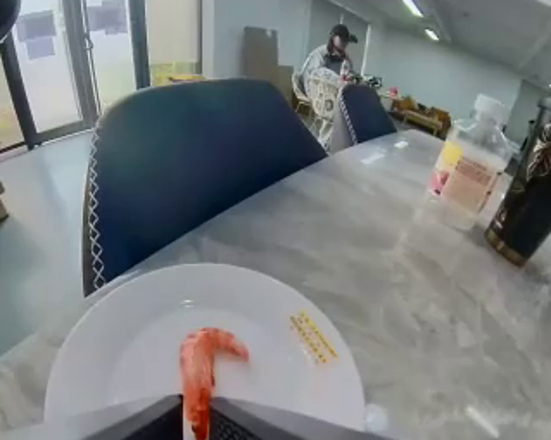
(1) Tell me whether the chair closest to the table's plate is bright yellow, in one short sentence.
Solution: No, that chair is dark blue.
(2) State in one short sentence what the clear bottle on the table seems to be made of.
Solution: The clear bottle seems to be made of plastic.
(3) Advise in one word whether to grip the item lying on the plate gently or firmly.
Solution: Gently
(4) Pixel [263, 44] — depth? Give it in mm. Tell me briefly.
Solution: 3983 mm.
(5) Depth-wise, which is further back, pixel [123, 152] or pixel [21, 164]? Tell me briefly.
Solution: Looks like pixel [21, 164].
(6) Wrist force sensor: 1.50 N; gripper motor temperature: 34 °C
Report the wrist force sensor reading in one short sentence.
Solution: The wrist force sensor reads 1.50 N.
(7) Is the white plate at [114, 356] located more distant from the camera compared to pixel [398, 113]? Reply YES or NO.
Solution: NO
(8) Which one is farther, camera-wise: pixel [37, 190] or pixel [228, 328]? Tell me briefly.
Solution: Pixel [37, 190], I'd say.
